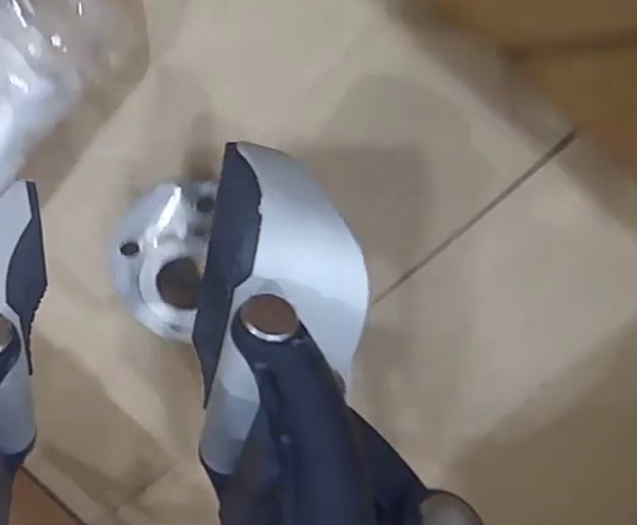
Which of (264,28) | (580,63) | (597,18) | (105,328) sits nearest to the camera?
(597,18)

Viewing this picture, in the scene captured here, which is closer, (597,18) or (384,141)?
(597,18)

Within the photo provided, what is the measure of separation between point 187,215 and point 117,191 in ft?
0.104

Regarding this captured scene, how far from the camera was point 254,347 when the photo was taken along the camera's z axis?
0.083 metres

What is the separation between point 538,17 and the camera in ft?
0.437

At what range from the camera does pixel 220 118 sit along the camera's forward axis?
0.176m

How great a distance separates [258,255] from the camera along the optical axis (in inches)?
3.80

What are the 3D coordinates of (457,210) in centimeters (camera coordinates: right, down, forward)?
(3.9, -1.5, 18.9)

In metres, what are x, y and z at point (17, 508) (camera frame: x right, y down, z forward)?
(-0.108, 0.093, 0.196)

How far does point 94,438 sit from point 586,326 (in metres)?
0.168

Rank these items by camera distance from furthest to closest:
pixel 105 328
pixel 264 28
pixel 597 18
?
1. pixel 105 328
2. pixel 264 28
3. pixel 597 18

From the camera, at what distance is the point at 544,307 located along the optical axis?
0.653 feet

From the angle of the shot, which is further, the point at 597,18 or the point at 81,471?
the point at 81,471

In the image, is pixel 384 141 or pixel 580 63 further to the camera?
pixel 384 141

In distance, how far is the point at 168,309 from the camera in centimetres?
17.5

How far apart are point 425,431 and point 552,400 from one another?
0.130ft

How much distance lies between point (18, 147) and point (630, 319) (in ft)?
0.609

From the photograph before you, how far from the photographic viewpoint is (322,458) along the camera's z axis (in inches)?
2.92

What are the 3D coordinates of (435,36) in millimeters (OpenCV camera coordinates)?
(33, -63, 172)

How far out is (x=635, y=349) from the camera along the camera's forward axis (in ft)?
0.670

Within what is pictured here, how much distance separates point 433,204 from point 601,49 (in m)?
0.069

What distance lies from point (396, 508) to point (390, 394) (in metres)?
0.128

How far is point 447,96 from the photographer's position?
0.178m
